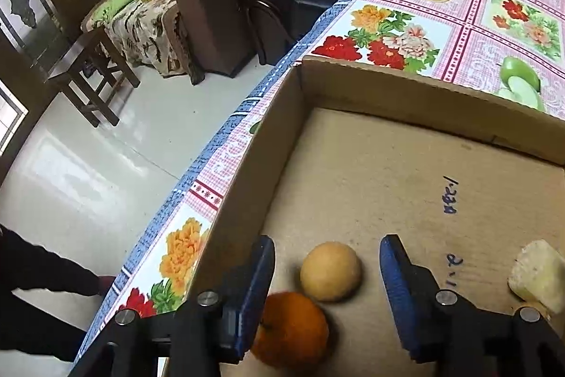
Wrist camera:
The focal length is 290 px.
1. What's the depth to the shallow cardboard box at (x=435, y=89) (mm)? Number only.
150
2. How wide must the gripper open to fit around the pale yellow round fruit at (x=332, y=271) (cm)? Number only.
3
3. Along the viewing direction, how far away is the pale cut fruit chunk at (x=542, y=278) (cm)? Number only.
10
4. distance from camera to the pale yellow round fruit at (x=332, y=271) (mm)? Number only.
119
